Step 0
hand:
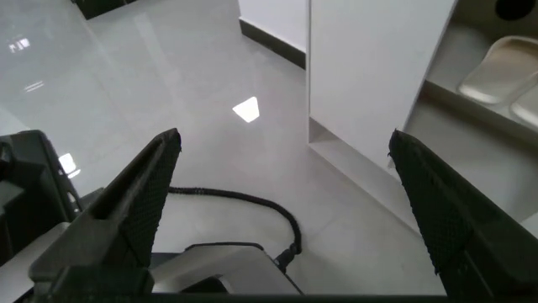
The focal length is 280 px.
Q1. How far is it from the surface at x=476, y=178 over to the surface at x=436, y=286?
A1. The 3D distance between the surface at x=476, y=178 and the surface at x=436, y=286 comes to 261 millimeters.

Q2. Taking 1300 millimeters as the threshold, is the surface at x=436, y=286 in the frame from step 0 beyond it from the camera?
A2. no

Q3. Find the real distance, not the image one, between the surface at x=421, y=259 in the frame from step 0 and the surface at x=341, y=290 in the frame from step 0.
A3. Measured point to point, the surface at x=421, y=259 in the frame from step 0 and the surface at x=341, y=290 in the frame from step 0 are 206 millimeters apart.

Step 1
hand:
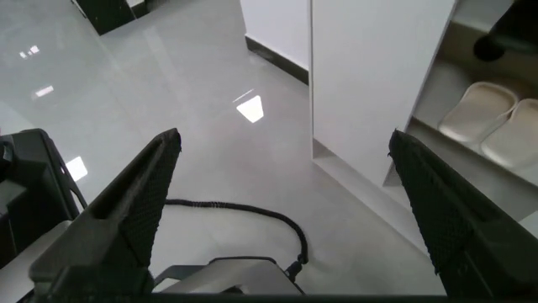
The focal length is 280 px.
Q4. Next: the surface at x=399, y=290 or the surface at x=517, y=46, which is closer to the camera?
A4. Between the surface at x=517, y=46 and the surface at x=399, y=290, the nearer to the camera turns out to be the surface at x=517, y=46.

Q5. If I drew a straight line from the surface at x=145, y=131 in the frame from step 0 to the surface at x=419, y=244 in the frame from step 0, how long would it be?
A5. The 3D distance between the surface at x=145, y=131 in the frame from step 0 and the surface at x=419, y=244 in the frame from step 0 comes to 961 millimeters.

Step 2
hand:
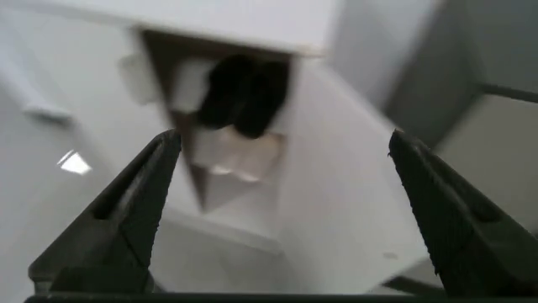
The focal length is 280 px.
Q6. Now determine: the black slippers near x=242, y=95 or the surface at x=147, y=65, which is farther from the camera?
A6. In terms of distance to the camera, between the black slippers near x=242, y=95 and the surface at x=147, y=65 the larger belongs to the black slippers near x=242, y=95.

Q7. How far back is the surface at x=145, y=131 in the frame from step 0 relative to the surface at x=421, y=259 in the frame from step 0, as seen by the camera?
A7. Measured from the camera, the surface at x=145, y=131 in the frame from step 0 sits behind the surface at x=421, y=259 in the frame from step 0 by 383 millimeters.

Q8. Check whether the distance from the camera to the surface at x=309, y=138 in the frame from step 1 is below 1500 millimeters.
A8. yes

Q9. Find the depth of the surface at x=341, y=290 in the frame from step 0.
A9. The distance from the camera to the surface at x=341, y=290 in the frame from step 0 is 650 millimeters.

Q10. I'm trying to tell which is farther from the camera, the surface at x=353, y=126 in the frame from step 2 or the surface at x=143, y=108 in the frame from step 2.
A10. Comparing the surface at x=353, y=126 in the frame from step 2 with the surface at x=143, y=108 in the frame from step 2, the object at greater depth is the surface at x=143, y=108 in the frame from step 2.

